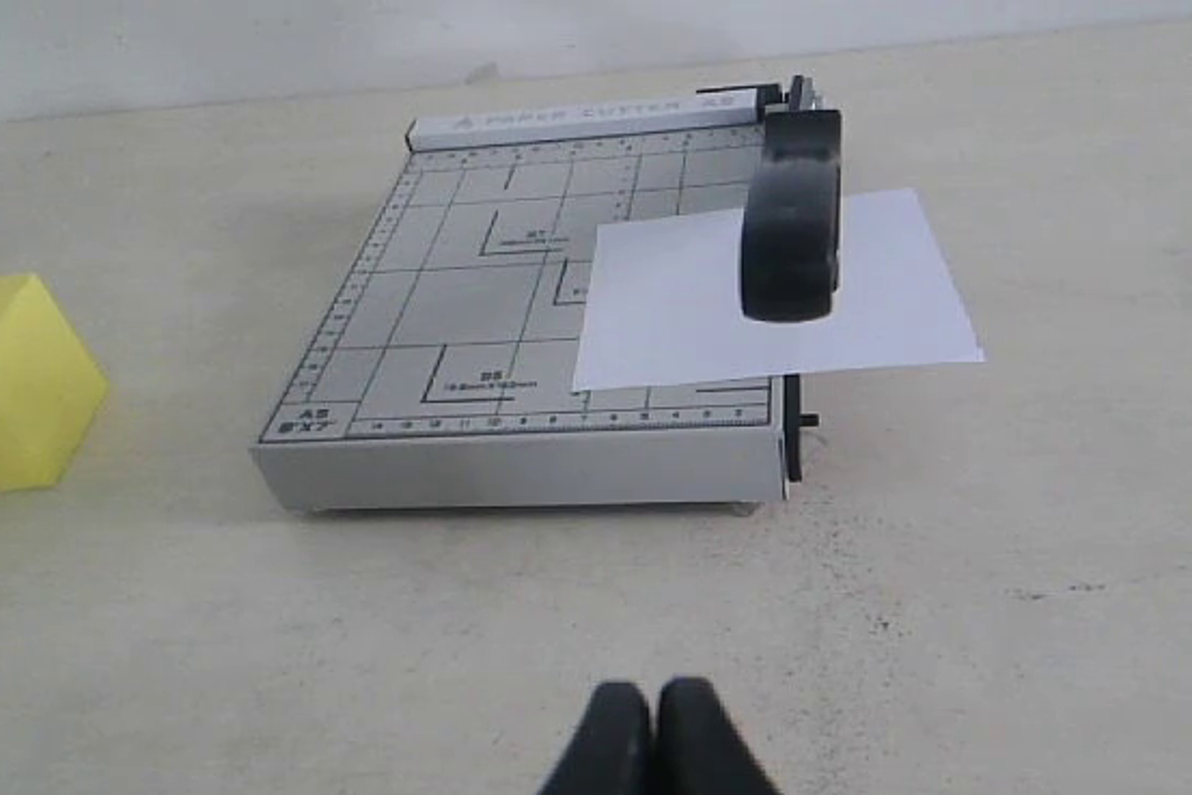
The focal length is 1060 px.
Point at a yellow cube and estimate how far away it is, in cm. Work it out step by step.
Location: (37, 378)
Edges: (39, 279), (39, 485)
Apparent size = 485 - 279 = 206 px
Real size ≈ 8.1 cm
Distance = focal length * real size / apparent size = 1060 * 8.1 / 206 = 41.7 cm
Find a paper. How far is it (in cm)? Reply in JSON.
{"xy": [664, 317], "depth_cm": 37.6}
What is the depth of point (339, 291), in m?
0.421
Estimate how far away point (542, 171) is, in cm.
47.2
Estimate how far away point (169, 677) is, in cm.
33.8
